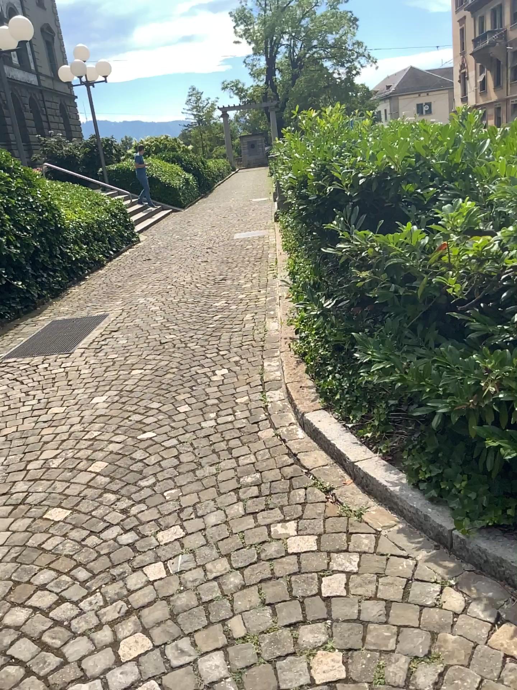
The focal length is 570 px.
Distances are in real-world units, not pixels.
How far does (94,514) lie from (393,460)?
1.33m

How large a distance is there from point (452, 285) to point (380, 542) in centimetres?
99

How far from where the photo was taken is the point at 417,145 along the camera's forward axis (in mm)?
2539

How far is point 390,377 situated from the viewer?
2355 millimetres

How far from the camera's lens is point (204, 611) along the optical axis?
6.22 feet

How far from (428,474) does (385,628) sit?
68cm

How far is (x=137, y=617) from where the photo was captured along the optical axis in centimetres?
191

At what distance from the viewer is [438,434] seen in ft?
7.36

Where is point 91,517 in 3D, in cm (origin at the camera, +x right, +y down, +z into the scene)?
(-73, 79, 251)

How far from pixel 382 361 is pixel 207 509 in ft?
3.21

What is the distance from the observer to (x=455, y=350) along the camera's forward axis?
6.82ft

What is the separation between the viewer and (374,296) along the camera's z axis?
106 inches

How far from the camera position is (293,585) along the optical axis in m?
1.95

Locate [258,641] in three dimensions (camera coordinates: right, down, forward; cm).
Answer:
(0, 92, 173)

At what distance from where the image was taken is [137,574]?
83.9 inches

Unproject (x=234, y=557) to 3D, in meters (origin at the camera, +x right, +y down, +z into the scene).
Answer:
(-0.09, 0.82, 2.15)

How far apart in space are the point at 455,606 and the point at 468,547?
29cm
